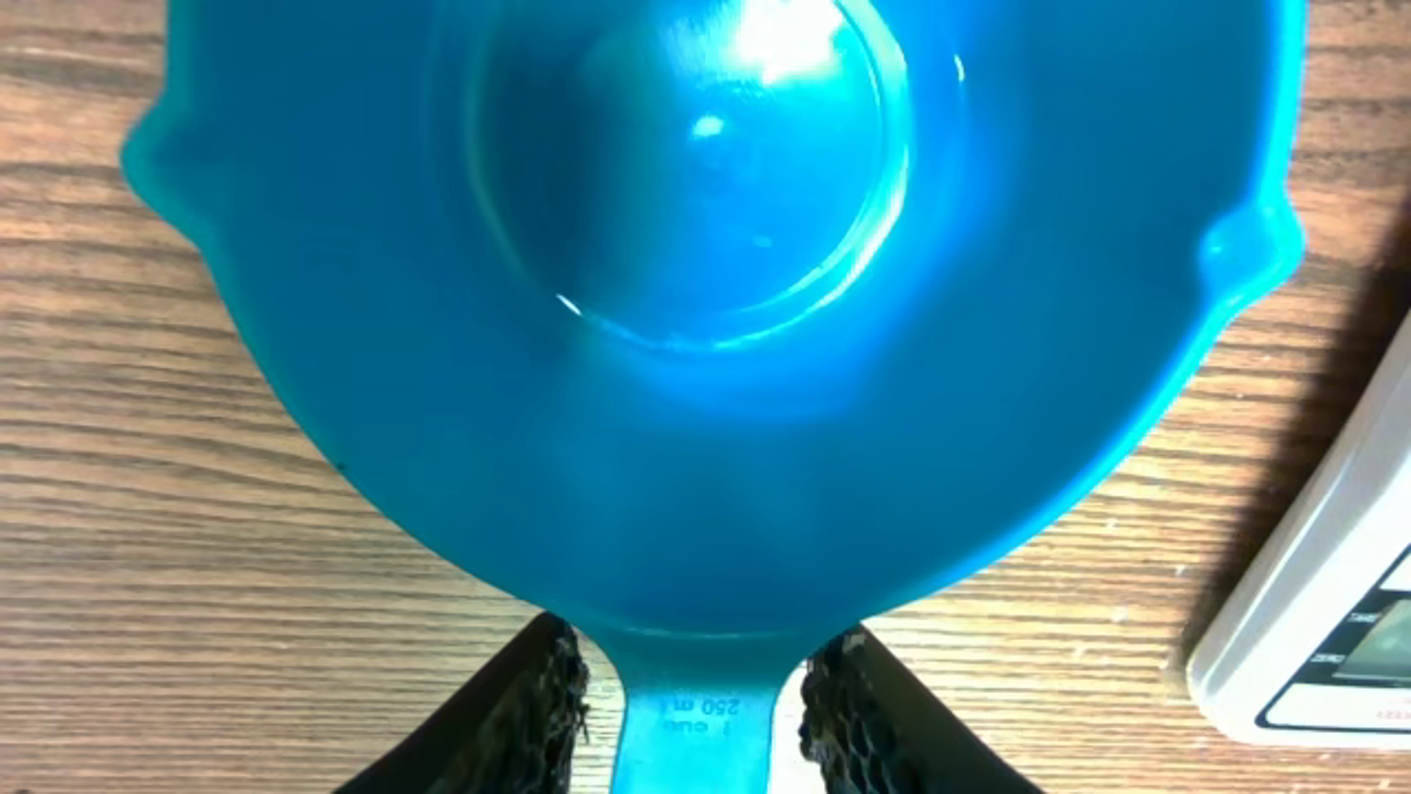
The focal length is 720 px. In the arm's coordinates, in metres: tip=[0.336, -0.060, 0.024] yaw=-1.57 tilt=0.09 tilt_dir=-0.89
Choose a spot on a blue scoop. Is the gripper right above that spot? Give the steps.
Blue scoop: at (733, 287)
Where the gripper would land: (699, 651)
Gap right in the image: about 0.006 m
Gap up in the image: about 0.043 m
Image right, in the arm's axes = (cos(yaw), sin(yaw)) = (cos(-1.57), sin(-1.57)) = (0.001, -1.000)
Image up, in the arm's axes = (-sin(yaw), cos(yaw)) = (1.000, 0.001)
Move = gap right * image right + gap up * image up = 0.006 * (0.001, -1.000) + 0.043 * (1.000, 0.001) = (0.043, -0.006) m
Target = tip + move = (0.336, -0.060) + (0.043, -0.006) = (0.379, -0.066) m
Length of the move = sqrt(0.043^2 + (-0.006)^2) = 0.043 m
Lined up (within 0.02 m)? 0.043 >= 0.02, so no
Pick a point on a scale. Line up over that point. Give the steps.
Scale: at (1301, 662)
Where the gripper would land: (699, 651)
Gap right in the image: about 0.108 m
Gap up in the image: about -0.022 m
Image right, in the arm's axes = (cos(yaw), sin(yaw)) = (cos(-1.57), sin(-1.57)) = (0.001, -1.000)
Image up, in the arm's axes = (-sin(yaw), cos(yaw)) = (1.000, 0.001)
Move = gap right * image right + gap up * image up = 0.108 * (0.001, -1.000) + (-0.022) * (1.000, 0.001) = (-0.022, -0.108) m
Target = tip + move = (0.336, -0.060) + (-0.022, -0.108) = (0.314, -0.168) m
Length of the move = sqrt((-0.022)^2 + (-0.108)^2) = 0.110 m
Already lined up (within 0.02 m)? 0.110 >= 0.02, so no
